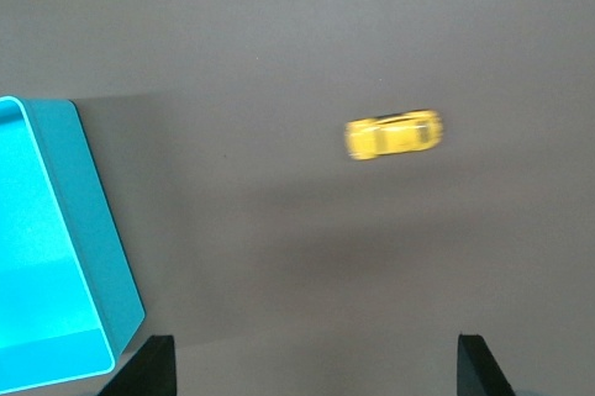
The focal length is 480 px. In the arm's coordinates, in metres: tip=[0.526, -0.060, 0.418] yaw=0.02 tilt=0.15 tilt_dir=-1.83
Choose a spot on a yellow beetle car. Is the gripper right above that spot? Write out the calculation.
Yellow beetle car: pixel (416, 130)
Going straight down, the gripper lands at: (353, 134)
Gap right in the picture ≈ 0.075 m
Gap up in the picture ≈ 0.003 m
Picture right, in the arm's axes = (cos(yaw), sin(yaw)) = (cos(0.02), sin(0.02)) = (1.000, 0.020)
Picture up, in the arm's axes = (-sin(yaw), cos(yaw)) = (-0.020, 1.000)
Move = gap right × picture right + gap up × picture up = 0.075 × (1.000, 0.020) + 0.003 × (-0.020, 1.000) = (0.075, 0.005) m
Goal = tip + move = (0.526, -0.060) + (0.075, 0.005) = (0.601, -0.055) m
Distance to move = √(0.075² + 0.005²) = 0.075 m
Lined up (within 0.02 m)? 0.075 ≥ 0.02, so no
